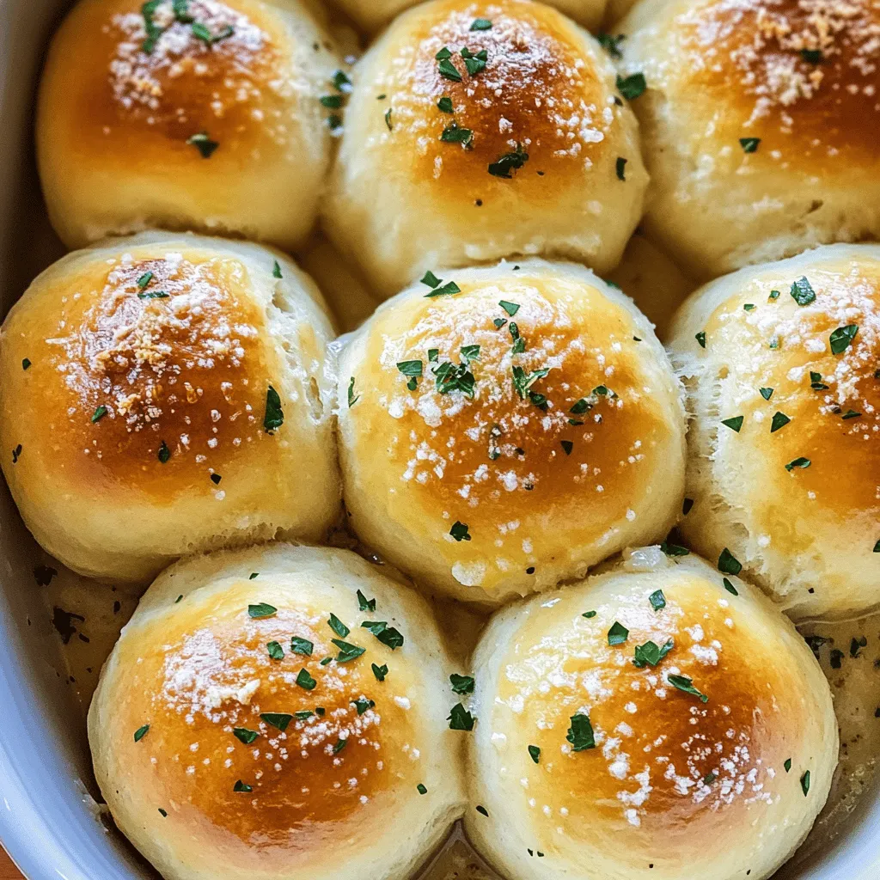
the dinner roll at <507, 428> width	7 cm
